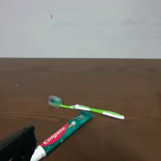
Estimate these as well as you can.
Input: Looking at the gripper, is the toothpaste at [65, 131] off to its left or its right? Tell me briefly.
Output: Left, I think.
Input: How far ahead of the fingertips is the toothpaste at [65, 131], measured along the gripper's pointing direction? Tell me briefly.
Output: Approximately 0.136 meters.
